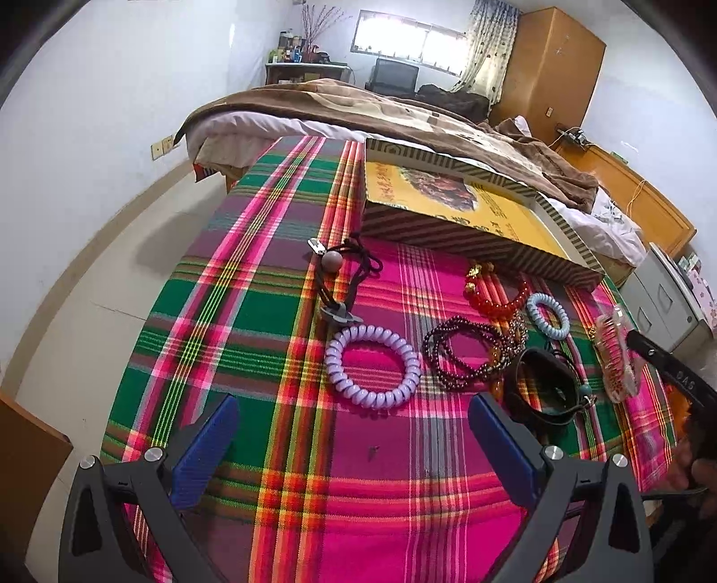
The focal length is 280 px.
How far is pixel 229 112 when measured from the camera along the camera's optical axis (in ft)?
1.88

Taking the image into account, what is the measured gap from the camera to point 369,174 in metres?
0.33

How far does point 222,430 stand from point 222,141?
0.82 meters

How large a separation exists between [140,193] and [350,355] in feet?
4.93

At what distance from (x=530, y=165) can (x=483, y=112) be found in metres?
1.46

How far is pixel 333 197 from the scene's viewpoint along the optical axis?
0.28 m

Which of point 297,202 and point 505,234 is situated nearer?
point 297,202

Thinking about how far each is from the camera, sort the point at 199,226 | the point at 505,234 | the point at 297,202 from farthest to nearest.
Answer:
1. the point at 199,226
2. the point at 505,234
3. the point at 297,202

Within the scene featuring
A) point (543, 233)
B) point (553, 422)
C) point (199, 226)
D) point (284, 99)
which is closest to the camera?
point (553, 422)

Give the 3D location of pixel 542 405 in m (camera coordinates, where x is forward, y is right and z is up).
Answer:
(0.154, 0.132, -0.065)

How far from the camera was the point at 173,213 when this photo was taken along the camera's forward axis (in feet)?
3.40

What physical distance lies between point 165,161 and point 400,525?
1723mm

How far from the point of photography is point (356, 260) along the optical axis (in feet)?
0.70

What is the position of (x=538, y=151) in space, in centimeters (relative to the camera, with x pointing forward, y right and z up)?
(126.8, 119.8, 105.6)

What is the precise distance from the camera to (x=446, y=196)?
32.5 centimetres

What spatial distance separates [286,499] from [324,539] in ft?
0.08

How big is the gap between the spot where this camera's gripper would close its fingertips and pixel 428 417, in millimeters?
46

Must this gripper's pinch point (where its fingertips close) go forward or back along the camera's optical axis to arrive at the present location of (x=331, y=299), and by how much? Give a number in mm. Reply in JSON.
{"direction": "forward", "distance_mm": 32}

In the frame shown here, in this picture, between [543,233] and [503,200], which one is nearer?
[543,233]

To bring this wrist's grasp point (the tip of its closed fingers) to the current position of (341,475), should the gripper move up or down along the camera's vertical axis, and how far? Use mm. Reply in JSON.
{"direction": "down", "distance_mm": 41}

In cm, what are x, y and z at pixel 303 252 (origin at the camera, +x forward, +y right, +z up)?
(20.9, -4.0, 4.7)

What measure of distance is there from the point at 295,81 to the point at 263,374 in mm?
2837

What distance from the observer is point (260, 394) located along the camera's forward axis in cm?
13.2

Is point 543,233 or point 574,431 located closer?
point 574,431

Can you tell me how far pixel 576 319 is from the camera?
0.742ft

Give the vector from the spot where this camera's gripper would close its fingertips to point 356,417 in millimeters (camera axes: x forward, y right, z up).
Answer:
(3, 1, -18)

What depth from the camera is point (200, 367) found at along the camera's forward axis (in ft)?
0.44
